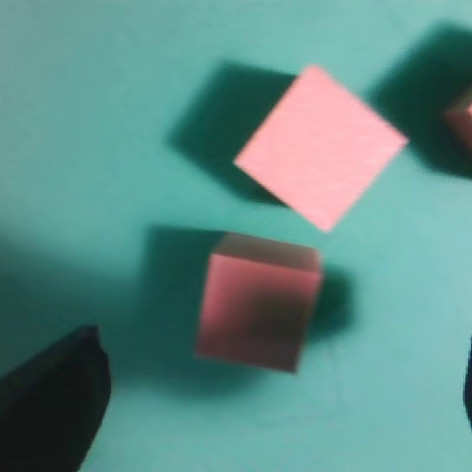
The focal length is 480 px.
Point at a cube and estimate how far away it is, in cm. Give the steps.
Pixel: (321, 147)
Endpoints: (279, 198), (359, 100)
Apparent size = sqrt((359 - 279)^2 + (198 - 100)^2) = 127 px
Physical size ≈ 3.1 cm
Distance = focal length * physical size / apparent size = 480 * 3.1 / 127 = 11.7 cm
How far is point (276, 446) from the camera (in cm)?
17.2
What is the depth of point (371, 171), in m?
0.121
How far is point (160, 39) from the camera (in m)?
0.145
